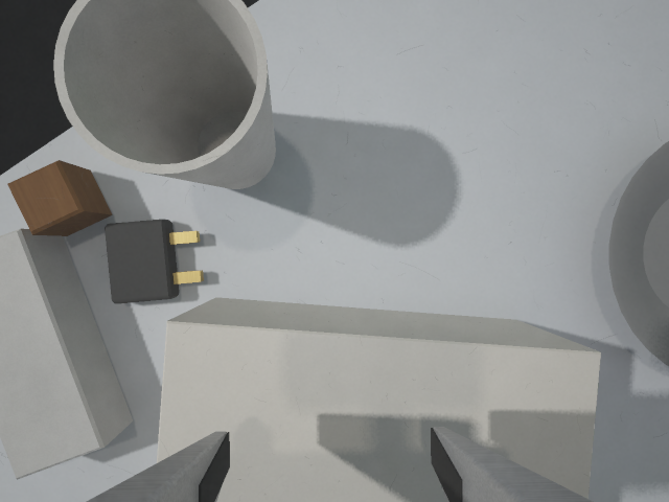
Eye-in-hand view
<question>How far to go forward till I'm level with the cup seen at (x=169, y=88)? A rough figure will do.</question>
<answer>around 5cm</answer>
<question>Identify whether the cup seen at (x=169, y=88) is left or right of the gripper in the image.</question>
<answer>left</answer>
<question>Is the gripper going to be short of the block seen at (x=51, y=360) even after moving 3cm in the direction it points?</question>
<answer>yes</answer>
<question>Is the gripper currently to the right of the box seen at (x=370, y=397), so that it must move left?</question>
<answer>no</answer>
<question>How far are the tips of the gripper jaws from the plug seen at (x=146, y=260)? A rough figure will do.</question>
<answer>around 14cm</answer>
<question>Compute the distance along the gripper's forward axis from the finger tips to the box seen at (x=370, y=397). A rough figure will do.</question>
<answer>around 3cm</answer>
